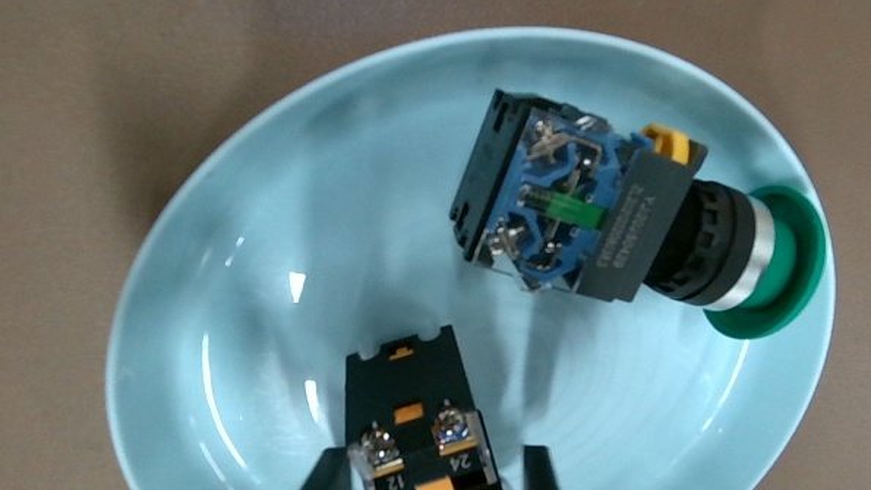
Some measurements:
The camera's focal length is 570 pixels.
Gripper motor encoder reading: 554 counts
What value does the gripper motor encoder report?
554 counts.

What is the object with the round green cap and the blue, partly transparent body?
A push-button switch.

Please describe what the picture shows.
A light blue oval dish on a brown surface holds a green push-button switch, while a black electrical component with screw terminals appears near the gripper at the bottom edge.

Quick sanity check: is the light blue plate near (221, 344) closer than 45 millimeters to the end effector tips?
no

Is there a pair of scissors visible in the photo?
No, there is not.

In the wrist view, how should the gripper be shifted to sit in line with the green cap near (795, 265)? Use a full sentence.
Centering the claw on the green cap near (795, 265) means moving it 83 millimeters to the right and 65 millimeters up.

